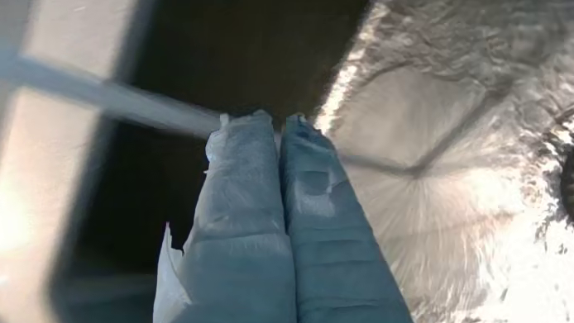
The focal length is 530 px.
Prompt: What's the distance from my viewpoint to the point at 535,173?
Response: About 40.7 centimeters.

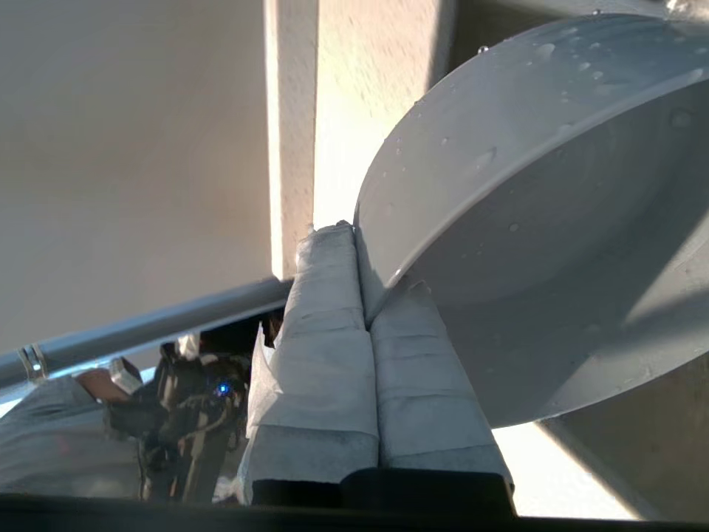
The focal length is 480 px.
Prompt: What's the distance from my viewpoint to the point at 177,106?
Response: About 43.0 centimeters.

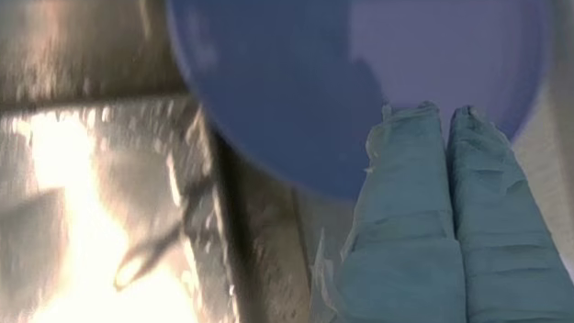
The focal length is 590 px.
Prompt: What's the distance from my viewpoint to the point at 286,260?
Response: About 43.6 centimeters.

